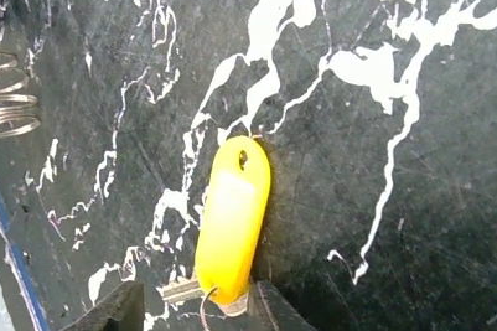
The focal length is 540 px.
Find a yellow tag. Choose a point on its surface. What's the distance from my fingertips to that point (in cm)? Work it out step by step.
Where the fingertips would meet: at (193, 292), depth: about 14.9 cm
Yellow tag: at (241, 174), depth: about 14.4 cm
Forward = object depth - fingertip depth = 14.4 - 14.9 = -0.5 cm
Right of the fingertips: about 1.3 cm
Down from the fingertips: about -3.2 cm
Straight-line distance = sqrt(forward^2 + right^2 + down^2) = sqrt((-0.5)^2 + 1.3^2 + (-3.2)^2) = 3.5 cm
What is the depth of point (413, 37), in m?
0.103
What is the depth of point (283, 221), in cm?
14.1
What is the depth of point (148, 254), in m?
0.202
